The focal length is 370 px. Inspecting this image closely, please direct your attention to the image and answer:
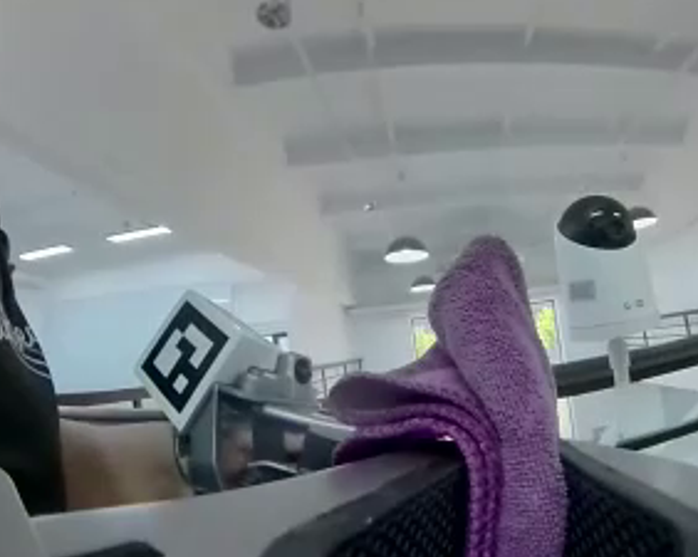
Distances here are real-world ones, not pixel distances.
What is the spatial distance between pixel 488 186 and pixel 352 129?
229.5cm

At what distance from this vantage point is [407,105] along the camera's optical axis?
162.17 inches

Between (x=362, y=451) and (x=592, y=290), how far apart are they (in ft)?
0.707

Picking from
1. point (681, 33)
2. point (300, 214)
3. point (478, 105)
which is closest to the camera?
point (681, 33)

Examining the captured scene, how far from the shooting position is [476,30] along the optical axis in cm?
300.5

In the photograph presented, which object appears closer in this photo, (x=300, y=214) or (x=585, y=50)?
(x=585, y=50)

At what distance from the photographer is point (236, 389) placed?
223 millimetres

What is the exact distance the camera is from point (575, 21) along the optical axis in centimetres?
261.1

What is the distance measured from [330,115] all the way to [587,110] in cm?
319.1

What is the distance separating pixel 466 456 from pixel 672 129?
20.851 ft

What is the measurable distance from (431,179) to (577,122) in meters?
2.268

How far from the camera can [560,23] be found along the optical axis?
105.61 inches

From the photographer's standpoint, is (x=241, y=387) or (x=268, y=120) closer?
(x=241, y=387)

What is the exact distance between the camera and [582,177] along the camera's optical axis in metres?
4.942

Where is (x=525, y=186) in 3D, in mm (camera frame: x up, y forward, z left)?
(1460, 5263, -2662)

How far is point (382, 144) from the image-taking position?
4.793m

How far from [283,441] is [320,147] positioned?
510.2 cm

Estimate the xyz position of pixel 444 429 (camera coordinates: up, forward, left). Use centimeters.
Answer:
(-4.1, 9.6, -2.3)

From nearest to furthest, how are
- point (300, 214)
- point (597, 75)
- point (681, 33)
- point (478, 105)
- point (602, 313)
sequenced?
point (602, 313) < point (681, 33) < point (597, 75) < point (478, 105) < point (300, 214)

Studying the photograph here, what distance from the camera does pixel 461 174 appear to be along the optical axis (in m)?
5.196

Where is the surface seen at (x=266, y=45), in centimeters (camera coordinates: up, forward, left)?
(214.1, 342.5, 92.7)

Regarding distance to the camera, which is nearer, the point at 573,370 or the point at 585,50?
the point at 573,370

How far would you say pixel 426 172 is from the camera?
205.24 inches
